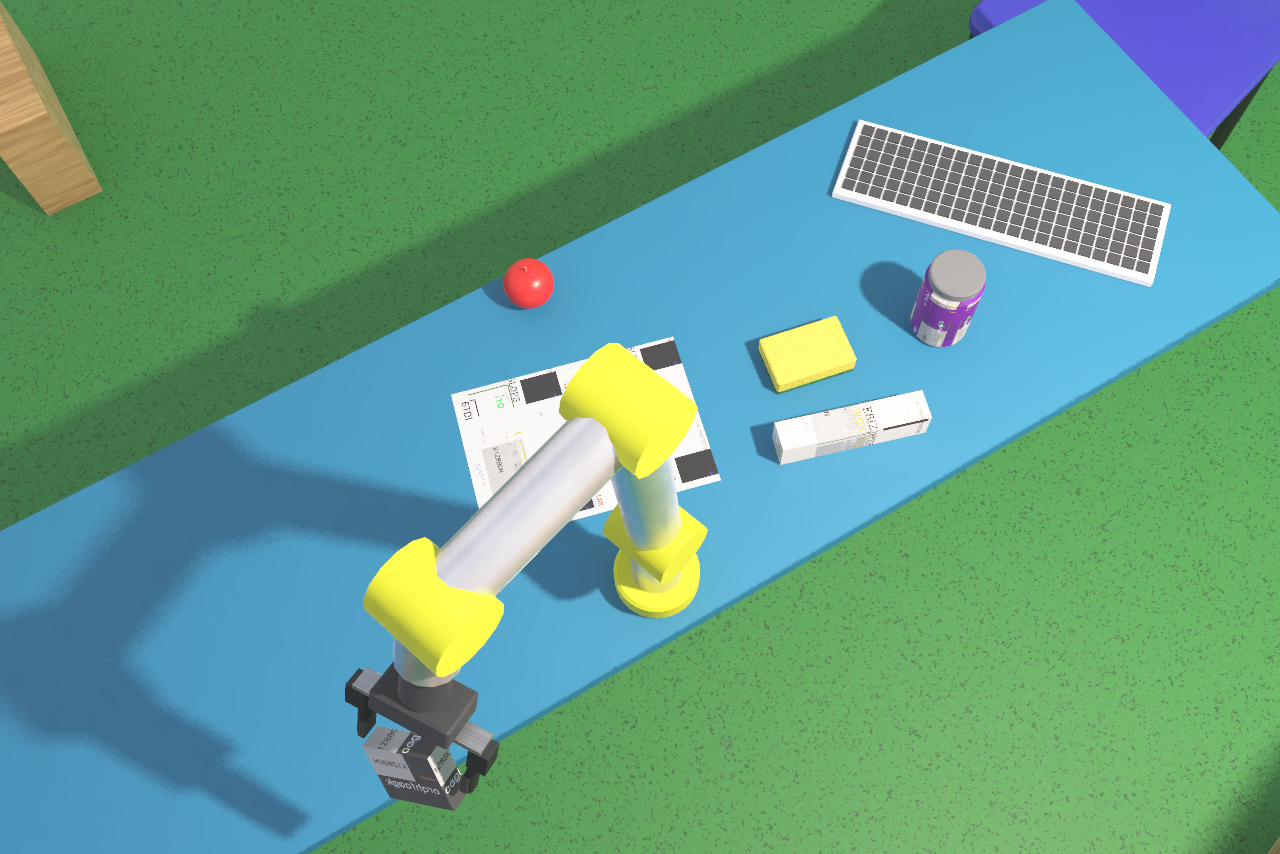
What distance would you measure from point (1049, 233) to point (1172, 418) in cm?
82.3

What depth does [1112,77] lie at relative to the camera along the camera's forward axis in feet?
5.92

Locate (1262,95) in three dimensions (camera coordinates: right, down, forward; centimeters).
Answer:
(129.4, -68.9, 263.0)

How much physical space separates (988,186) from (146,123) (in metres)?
1.82

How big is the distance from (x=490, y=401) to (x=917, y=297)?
55.8 centimetres

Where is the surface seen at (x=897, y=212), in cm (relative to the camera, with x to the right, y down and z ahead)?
(34.8, -29.0, 171.0)

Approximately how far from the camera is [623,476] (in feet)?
3.65

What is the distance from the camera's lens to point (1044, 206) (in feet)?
5.58

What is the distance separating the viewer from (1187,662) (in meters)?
2.15

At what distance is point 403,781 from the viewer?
119.3 cm

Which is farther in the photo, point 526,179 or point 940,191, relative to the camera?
point 526,179

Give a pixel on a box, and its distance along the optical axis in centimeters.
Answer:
(851, 427), 154.0 centimeters

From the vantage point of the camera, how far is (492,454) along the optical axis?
5.210 ft

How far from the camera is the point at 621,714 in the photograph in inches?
84.14

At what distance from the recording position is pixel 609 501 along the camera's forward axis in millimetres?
1558

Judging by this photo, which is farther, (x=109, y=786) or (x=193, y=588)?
(x=193, y=588)

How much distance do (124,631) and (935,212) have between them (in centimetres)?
116.0

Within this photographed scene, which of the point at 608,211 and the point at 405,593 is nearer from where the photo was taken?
the point at 405,593
